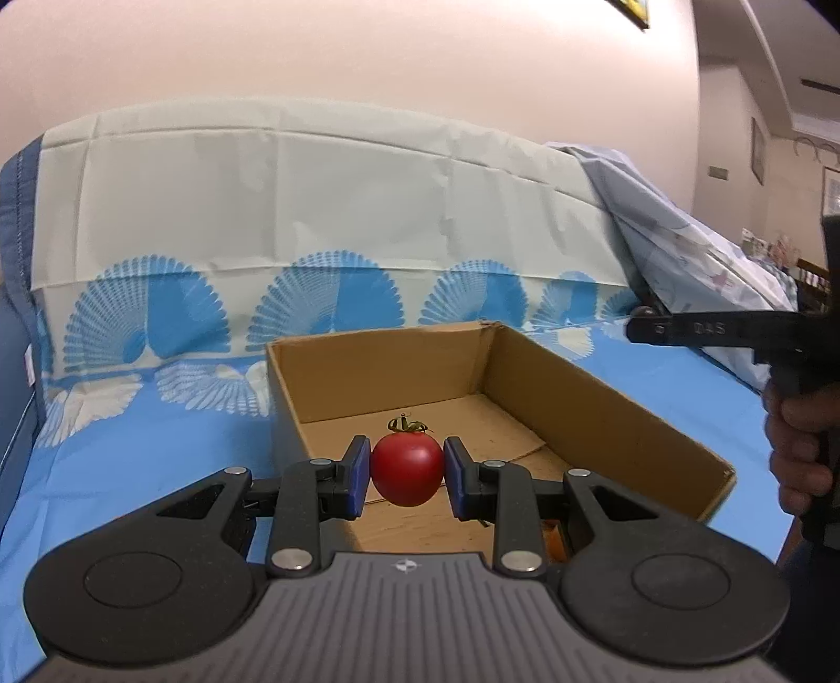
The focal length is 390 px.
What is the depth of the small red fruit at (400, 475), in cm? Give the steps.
True size ≈ 2.8 cm
Opposite edges: (387, 499), (426, 434)
Apparent size = √((426 − 387)² + (499 − 434)²) = 76 px
Distance = focal length × true size / apparent size = 390 × 2.8 / 76 = 14.4 cm
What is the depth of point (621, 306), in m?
1.009
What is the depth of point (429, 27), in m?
0.674
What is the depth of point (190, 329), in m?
0.507
